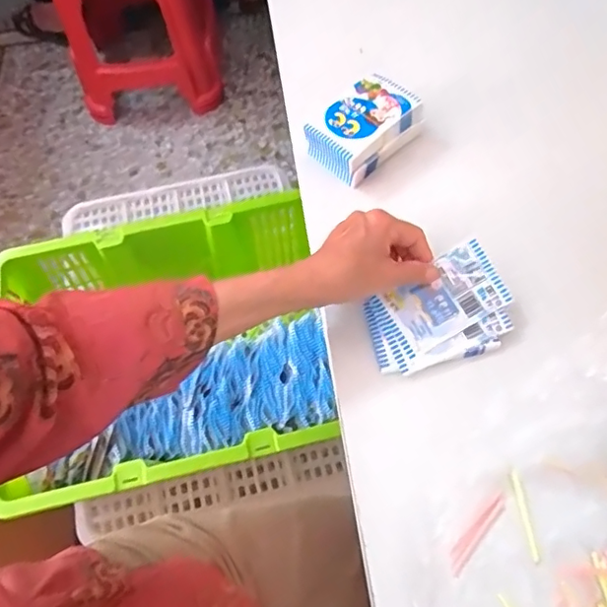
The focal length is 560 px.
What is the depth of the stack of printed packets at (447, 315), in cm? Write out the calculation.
Endpoints: (376, 362), (505, 284)
True size: about 12.9 cm
Size in the image = sqrt((505 - 376)^2 + (362 - 284)^2) = 151 px
Distance from the camera = focal length * true size / size in the image = 560 * 12.9 / 151 = 47.8 cm
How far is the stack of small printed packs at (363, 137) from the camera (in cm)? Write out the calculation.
Endpoints: (320, 165), (407, 90)
True size: about 11.5 cm
Size in the image = sqrt((407 - 320)^2 + (165 - 90)^2) = 115 px
Distance from the camera = focal length * true size / size in the image = 560 * 11.5 / 115 = 56.0 cm
